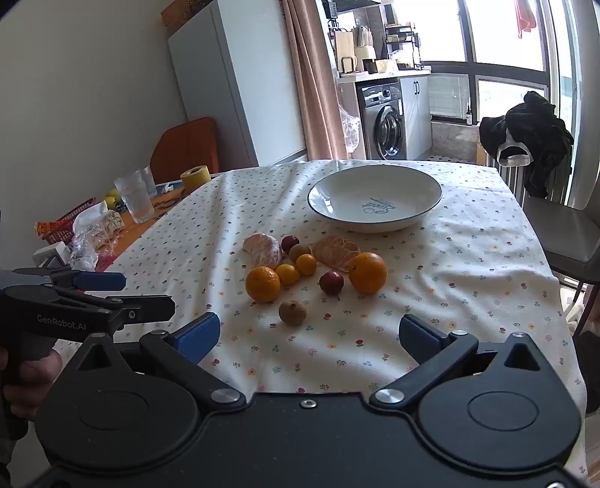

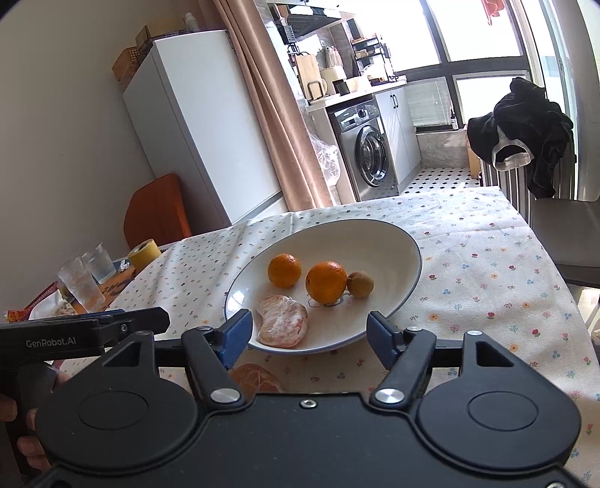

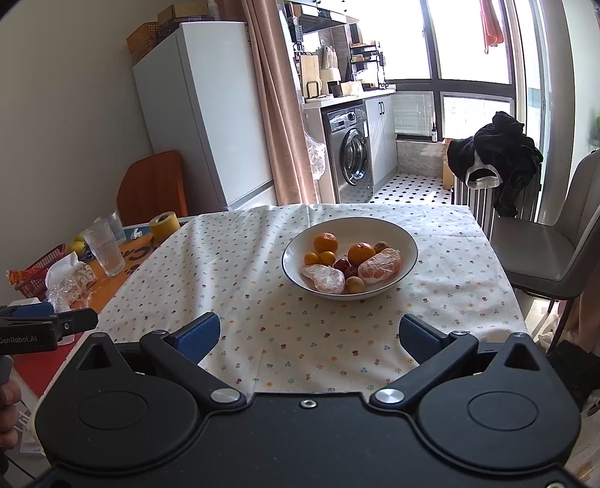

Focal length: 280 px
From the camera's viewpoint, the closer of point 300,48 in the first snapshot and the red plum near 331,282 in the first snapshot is the red plum near 331,282 in the first snapshot.
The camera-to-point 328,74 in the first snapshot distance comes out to 1.259 m.
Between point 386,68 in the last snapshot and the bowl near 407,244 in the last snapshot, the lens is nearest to the bowl near 407,244 in the last snapshot.
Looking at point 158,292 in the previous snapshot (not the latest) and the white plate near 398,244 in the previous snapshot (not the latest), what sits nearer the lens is the white plate near 398,244 in the previous snapshot (not the latest).
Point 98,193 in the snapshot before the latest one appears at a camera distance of 1.113 m.
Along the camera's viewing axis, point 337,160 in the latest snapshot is 1.849 m out.
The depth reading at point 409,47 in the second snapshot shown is 2.041 m.
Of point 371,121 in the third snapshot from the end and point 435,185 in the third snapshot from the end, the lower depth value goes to point 435,185 in the third snapshot from the end.
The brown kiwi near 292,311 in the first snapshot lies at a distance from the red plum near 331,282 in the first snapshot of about 0.055 m.
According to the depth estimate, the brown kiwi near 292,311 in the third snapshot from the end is 0.271 m from the camera.
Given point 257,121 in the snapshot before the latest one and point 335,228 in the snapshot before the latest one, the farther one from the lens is point 257,121 in the snapshot before the latest one.
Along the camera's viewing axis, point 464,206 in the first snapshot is 0.395 m out.
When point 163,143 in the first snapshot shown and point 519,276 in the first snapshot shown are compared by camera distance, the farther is point 163,143 in the first snapshot shown.
